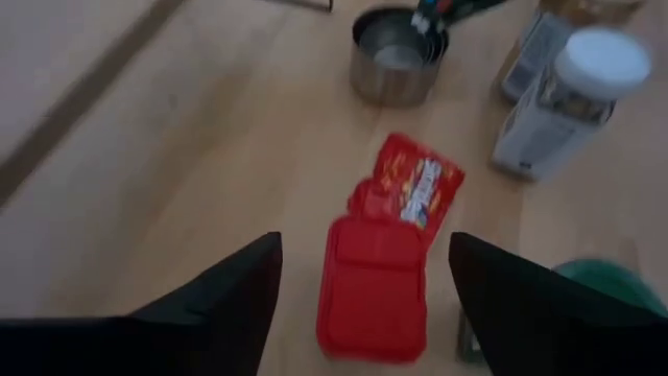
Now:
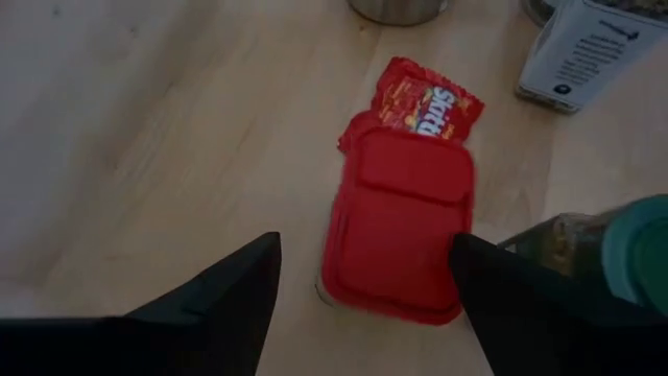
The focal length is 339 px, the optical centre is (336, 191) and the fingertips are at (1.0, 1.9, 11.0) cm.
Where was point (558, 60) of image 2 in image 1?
[521, 143]
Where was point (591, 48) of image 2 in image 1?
[544, 137]
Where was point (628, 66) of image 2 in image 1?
[572, 150]
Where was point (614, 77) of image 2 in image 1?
[563, 157]
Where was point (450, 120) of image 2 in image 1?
[438, 187]
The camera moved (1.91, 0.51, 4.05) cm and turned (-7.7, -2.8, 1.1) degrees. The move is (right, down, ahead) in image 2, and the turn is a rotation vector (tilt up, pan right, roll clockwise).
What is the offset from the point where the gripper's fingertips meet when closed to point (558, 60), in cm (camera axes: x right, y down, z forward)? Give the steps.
Same point in image 1: (521, 143)
Lens distortion: small, but there's too little parallax to triangulate reliably
Estimated depth ~ 18.7 cm
Right of the camera ~ 12.4 cm
Down from the camera ~ -7.3 cm
From the fingertips = (right, down, depth) - fingertips = (12.4, -7.3, 18.7) - (1.0, 1.9, 11.0) = (11.4, -9.2, 7.7) cm
Between the fingers? no
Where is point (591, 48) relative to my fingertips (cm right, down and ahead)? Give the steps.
Same point in image 1: (544, 137)
Lens distortion: small
Without the rotation = (544, 137) rotated by (7.7, 2.8, -1.1) degrees = (573, 82)
Disparity in y = 82 - 48 = 34 px
Pixels from centre = 82 - 191 = -109 px
Depth = (focal length * move down - pixels from centre * move ahead) / disparity = (339 * 0.51 - (-109) * 4.05) / 34 = (172.89 - (-441.45)) / 34 = 614.34 / 34 = 18.1 cm
Right of the camera ~ 13.8 cm
Down from the camera ~ -7.7 cm
From the fingertips = (right, down, depth) - fingertips = (13.8, -7.7, 18.1) - (1.0, 1.9, 11.0) = (12.8, -9.6, 7.1) cm
Between the fingers? no
